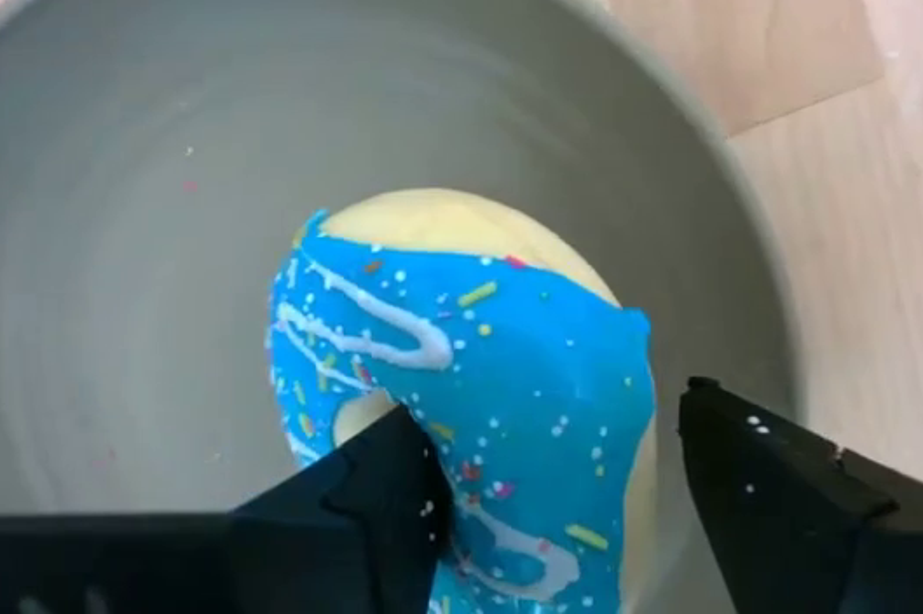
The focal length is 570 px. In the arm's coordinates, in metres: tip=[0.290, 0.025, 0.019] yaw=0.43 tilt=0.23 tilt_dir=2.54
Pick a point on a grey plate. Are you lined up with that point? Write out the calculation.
Grey plate: pixel (110, 248)
Going straight down, the gripper lands at: (568, 398)
Error right in the image ≈ -0.110 m
Error up in the image ≈ 0.026 m
Image right, in the arm's axes = (cos(yaw), sin(yaw)) = (cos(0.43), sin(0.43)) = (0.909, 0.417)
Image up, in the arm's axes = (-sin(yaw), cos(yaw)) = (-0.417, 0.909)
Move = error right × image right + error up × image up = -0.110 × (0.909, 0.417) + 0.026 × (-0.417, 0.909) = (-0.111, -0.022) m
New position = tip + move = (0.290, 0.025) + (-0.111, -0.022) = (0.179, 0.003) m
Distance to move = √((-0.111)² + (-0.022)²) = 0.113 m
Lined up (within 0.02 m)? 0.113 ≥ 0.02, so no
